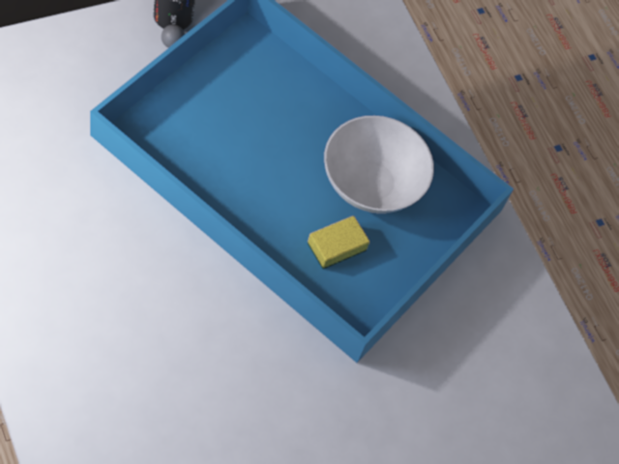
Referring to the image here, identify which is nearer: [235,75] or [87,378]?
[87,378]

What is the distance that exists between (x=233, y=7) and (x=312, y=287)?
1.783 feet

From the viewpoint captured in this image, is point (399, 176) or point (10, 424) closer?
point (10, 424)

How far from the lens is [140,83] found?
2.243m

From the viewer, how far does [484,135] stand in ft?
10.268

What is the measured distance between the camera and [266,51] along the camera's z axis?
93.47 inches

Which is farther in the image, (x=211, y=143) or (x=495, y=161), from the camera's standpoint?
(x=495, y=161)

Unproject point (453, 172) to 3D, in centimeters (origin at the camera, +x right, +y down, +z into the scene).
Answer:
(25.1, -10.4, 229.7)

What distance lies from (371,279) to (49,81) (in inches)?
25.86

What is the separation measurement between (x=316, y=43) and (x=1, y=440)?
1013mm

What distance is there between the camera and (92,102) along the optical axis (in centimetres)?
227.3

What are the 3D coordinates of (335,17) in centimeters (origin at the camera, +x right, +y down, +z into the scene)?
(4.7, -39.7, 243.7)

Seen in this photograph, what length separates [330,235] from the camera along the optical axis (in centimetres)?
217.3

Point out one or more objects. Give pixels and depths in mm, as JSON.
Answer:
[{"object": "sponge", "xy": [338, 242], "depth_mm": 2169}, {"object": "ball", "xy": [171, 35], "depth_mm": 2316}]

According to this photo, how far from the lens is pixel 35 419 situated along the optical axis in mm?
1990

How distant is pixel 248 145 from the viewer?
227.3 centimetres

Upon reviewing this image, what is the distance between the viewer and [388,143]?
2.287 m

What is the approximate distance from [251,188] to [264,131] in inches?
4.59
